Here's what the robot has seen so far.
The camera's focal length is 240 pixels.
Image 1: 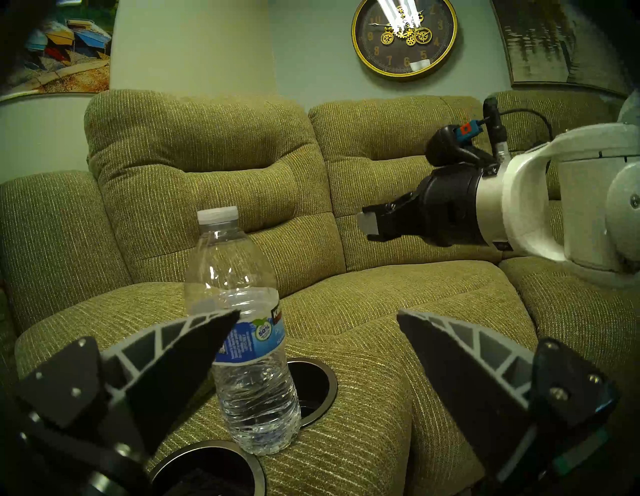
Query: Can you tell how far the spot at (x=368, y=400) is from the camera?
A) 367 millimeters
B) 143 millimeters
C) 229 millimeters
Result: C) 229 millimeters
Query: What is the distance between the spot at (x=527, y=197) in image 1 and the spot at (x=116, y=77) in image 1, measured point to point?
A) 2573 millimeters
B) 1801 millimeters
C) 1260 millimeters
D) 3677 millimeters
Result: C) 1260 millimeters
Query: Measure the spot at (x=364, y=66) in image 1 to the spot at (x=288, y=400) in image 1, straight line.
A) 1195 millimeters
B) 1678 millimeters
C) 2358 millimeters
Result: B) 1678 millimeters
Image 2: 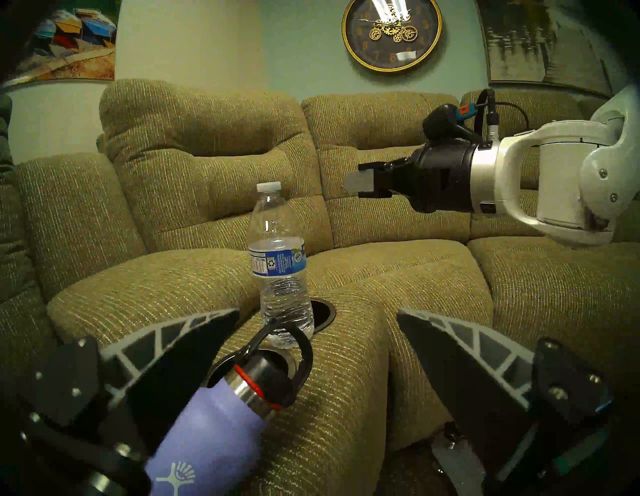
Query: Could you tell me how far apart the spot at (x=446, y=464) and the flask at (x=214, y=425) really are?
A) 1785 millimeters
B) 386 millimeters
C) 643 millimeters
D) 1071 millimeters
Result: C) 643 millimeters
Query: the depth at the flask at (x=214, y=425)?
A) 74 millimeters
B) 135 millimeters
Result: B) 135 millimeters
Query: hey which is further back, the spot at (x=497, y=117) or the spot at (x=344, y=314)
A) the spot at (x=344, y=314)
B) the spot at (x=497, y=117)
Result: A) the spot at (x=344, y=314)
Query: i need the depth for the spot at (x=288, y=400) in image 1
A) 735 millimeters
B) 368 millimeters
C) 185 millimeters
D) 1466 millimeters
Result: C) 185 millimeters
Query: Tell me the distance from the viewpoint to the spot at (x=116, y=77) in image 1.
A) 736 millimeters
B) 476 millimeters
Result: A) 736 millimeters
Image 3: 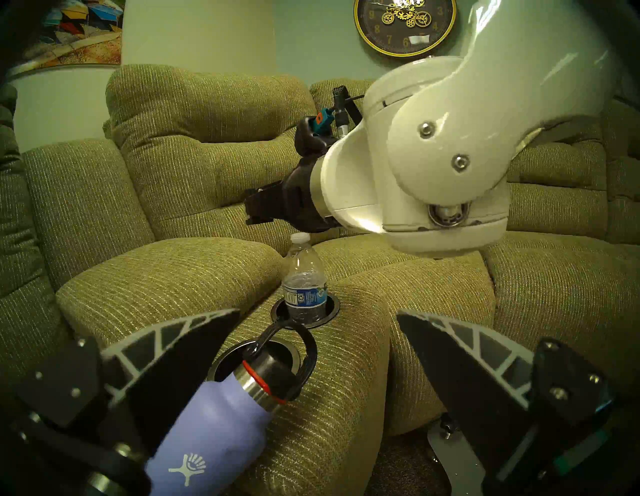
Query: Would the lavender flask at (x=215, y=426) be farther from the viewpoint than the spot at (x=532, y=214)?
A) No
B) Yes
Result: A) No
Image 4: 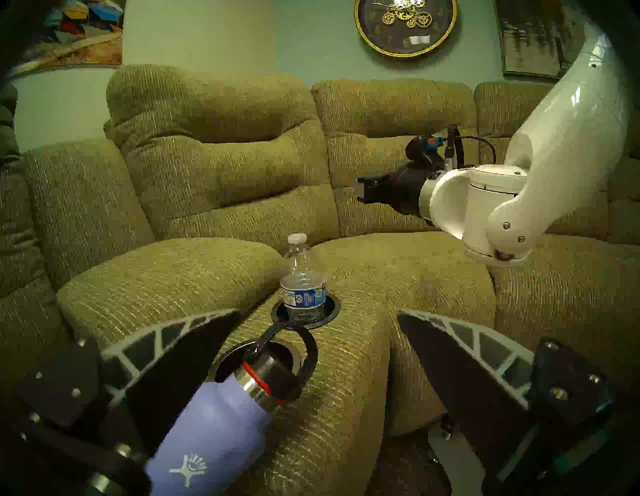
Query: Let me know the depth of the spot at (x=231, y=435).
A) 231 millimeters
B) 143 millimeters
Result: B) 143 millimeters
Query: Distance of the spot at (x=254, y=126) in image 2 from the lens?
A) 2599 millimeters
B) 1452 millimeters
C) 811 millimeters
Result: C) 811 millimeters
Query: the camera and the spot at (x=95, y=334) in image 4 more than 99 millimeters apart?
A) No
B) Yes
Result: B) Yes
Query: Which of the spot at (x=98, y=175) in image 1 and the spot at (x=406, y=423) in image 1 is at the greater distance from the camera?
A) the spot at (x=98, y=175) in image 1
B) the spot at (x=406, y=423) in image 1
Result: A) the spot at (x=98, y=175) in image 1
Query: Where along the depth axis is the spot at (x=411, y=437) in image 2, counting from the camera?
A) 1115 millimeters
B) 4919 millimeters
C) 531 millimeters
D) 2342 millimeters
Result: C) 531 millimeters
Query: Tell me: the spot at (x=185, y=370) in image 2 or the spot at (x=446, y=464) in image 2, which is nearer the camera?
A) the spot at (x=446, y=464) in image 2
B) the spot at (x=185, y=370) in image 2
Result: B) the spot at (x=185, y=370) in image 2
